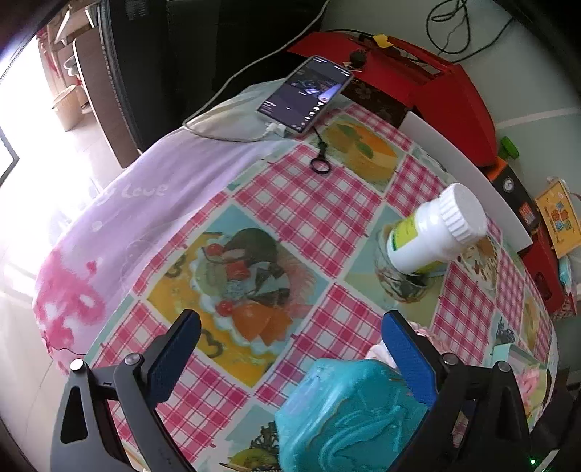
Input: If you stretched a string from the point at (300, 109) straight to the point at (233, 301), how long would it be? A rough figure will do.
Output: 251 mm
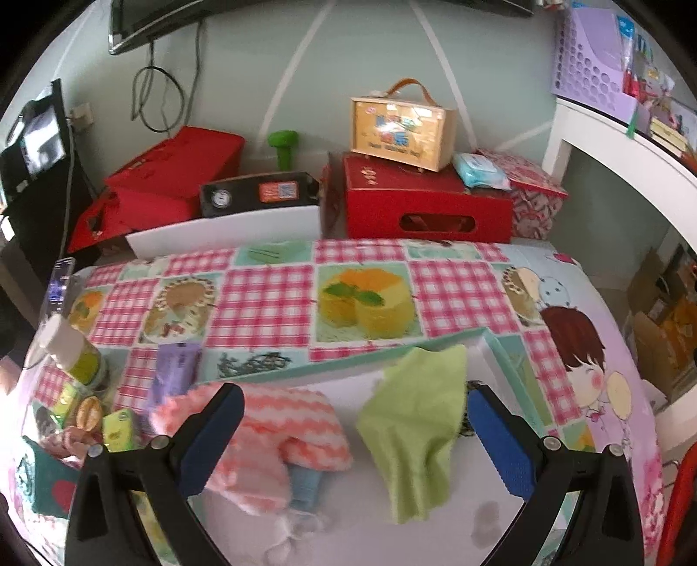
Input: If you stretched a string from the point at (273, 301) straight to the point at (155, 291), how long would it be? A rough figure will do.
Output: 202 mm
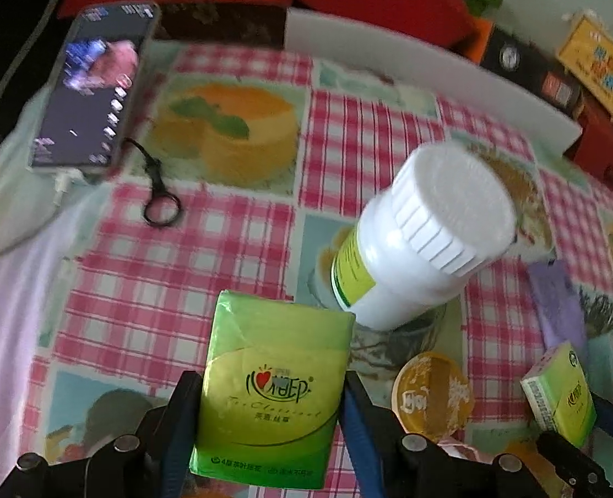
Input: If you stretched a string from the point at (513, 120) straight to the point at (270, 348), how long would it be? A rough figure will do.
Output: 426 mm
